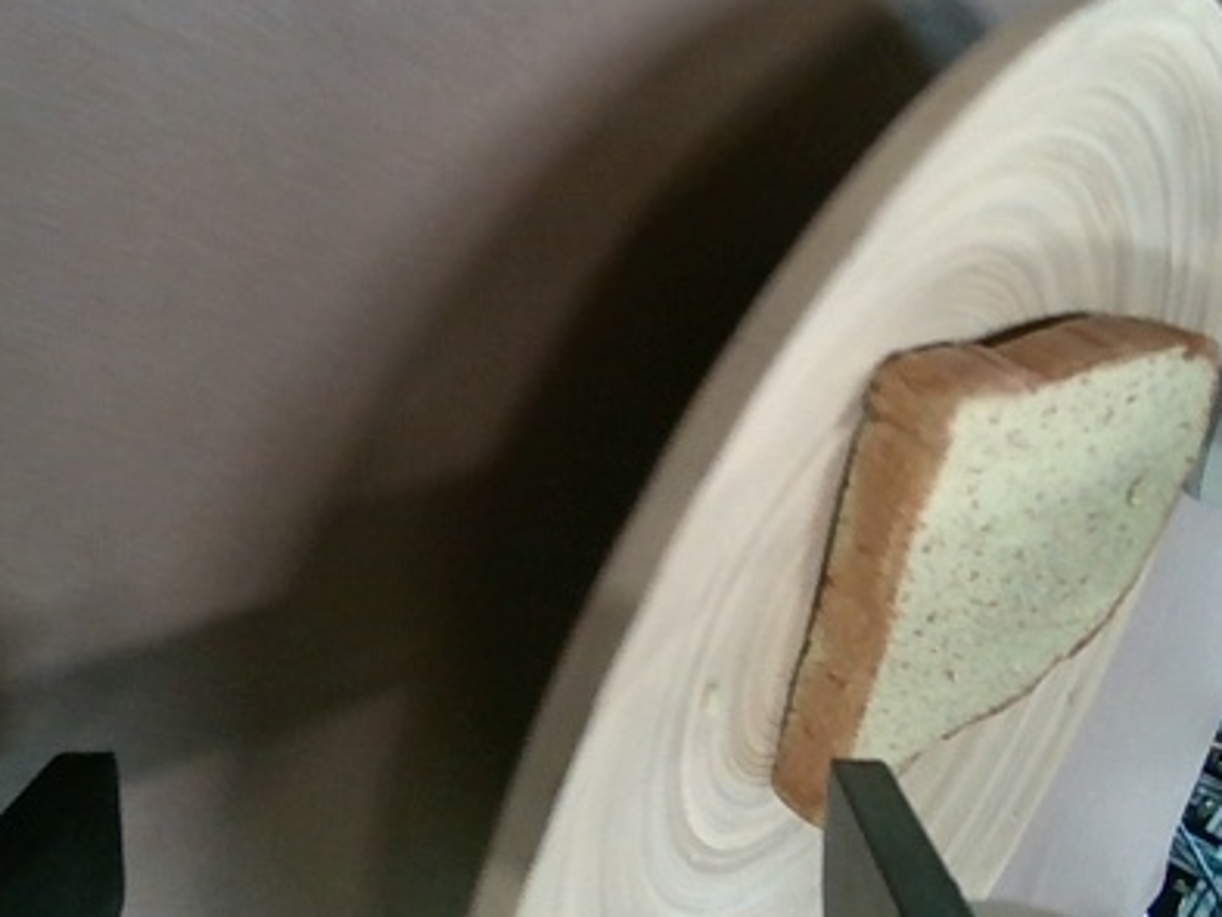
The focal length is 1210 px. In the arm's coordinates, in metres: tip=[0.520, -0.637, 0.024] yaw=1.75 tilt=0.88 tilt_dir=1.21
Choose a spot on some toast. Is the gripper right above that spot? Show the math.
Toast: at (1005, 533)
Spot straight below the gripper: (472, 829)
Gap right in the image ≈ 0.141 m
Gap up in the image ≈ -0.019 m (as if seen from straight overhead; perspective puts the point's pixel above the landing spot)
Image right, in the arm's axes = (cos(yaw), sin(yaw)) = (cos(1.75), sin(1.75)) = (-0.178, 0.984)
Image up, in the arm's axes = (-sin(yaw), cos(yaw)) = (-0.984, -0.178)
Move = gap right × image right + gap up × image up = 0.141 × (-0.178, 0.984) + (-0.019) × (-0.984, -0.178) = (-0.006, 0.142) m
New position = tip + move = (0.520, -0.637) + (-0.006, 0.142) = (0.514, -0.495) m
Distance to move = √((-0.006)² + 0.142²) = 0.142 m
Lined up (within 0.02 m)? 0.142 ≥ 0.02, so no
